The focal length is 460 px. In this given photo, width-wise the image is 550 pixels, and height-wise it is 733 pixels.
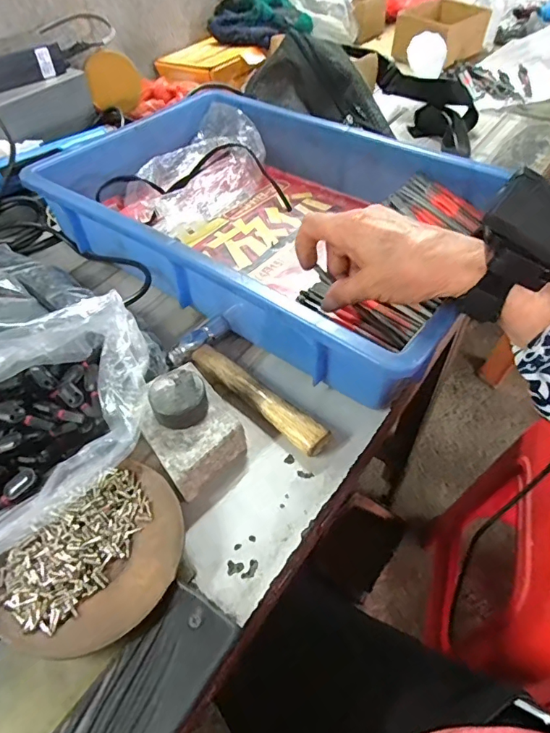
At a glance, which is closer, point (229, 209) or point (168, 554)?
point (168, 554)

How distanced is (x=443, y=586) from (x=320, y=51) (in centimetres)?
81.1

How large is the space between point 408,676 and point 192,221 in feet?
1.576

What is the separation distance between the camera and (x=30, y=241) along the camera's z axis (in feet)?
1.687

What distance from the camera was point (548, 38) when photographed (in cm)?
84.8

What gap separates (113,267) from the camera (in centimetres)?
48.4

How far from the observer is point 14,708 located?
241 millimetres

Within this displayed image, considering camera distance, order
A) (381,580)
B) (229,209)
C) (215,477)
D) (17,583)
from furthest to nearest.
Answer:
(381,580), (229,209), (215,477), (17,583)

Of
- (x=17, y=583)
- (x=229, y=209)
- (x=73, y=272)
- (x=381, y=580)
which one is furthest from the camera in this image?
(x=381, y=580)

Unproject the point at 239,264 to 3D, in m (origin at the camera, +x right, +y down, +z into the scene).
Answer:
(-0.037, -0.106, 0.483)

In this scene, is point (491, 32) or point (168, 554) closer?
point (168, 554)

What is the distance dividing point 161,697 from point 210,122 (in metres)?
0.604

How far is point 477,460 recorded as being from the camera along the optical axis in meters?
1.066

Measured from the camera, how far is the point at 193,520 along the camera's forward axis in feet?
1.004

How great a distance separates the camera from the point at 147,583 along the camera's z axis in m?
0.267

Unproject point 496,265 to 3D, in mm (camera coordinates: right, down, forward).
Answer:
(127, -58, 266)

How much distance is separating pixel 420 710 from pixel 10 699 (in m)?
0.291

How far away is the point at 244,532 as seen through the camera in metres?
0.300

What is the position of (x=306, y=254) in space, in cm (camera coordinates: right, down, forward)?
(2.5, -8.8, 36.5)

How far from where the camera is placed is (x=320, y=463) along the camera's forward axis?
1.094ft

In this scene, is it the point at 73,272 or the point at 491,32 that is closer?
the point at 73,272

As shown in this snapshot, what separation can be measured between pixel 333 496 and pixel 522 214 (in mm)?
206

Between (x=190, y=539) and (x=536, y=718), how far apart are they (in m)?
0.271
